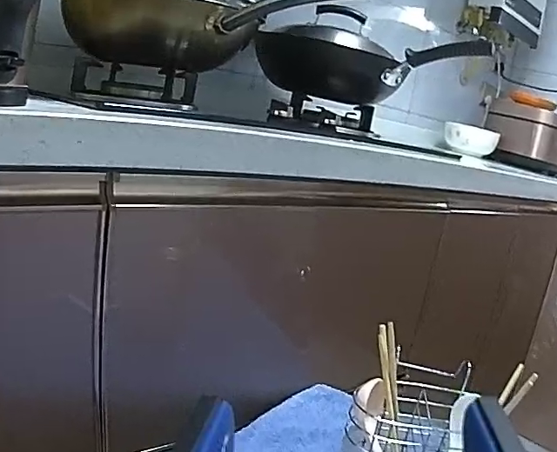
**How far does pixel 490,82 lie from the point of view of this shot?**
Estimated at 182.6 cm.

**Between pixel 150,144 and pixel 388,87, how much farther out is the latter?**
The gap is 49.5 cm.

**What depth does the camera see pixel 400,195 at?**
75.1 cm.

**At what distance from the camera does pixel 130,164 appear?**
It's 47.7 cm away.

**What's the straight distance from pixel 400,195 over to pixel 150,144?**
Close to 39.8 cm.

